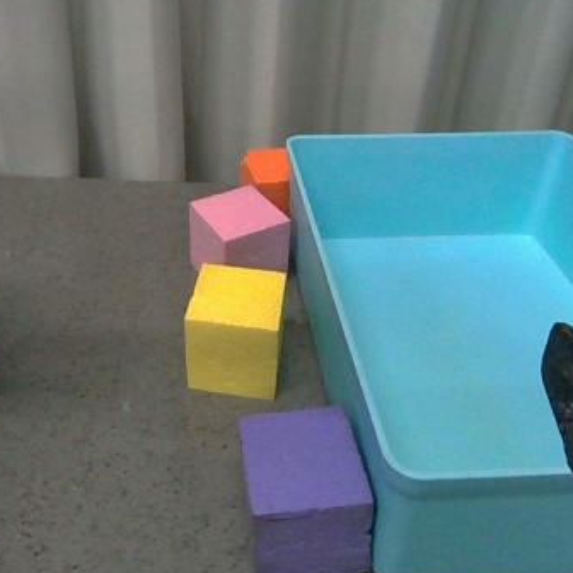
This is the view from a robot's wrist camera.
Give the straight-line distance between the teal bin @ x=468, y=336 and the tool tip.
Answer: The gap is 443 millimetres.
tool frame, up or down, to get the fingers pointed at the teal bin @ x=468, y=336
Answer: Go down.
